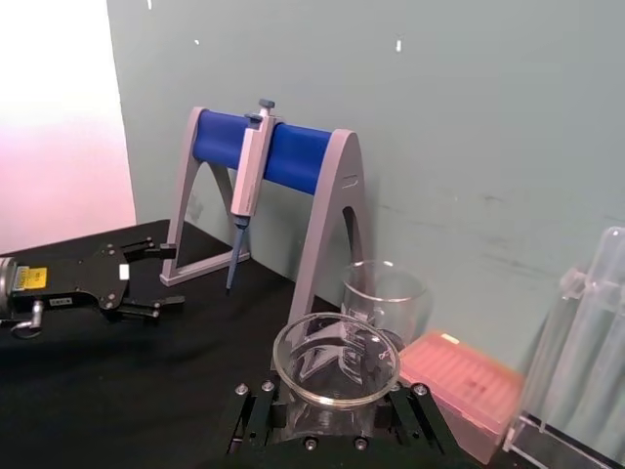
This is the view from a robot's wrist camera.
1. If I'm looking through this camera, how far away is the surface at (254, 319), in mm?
The camera is 544 mm from the surface at (254, 319).
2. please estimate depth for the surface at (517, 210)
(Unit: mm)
It's roughly 372 mm from the lens.
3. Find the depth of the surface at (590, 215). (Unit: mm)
Estimated at 330 mm.
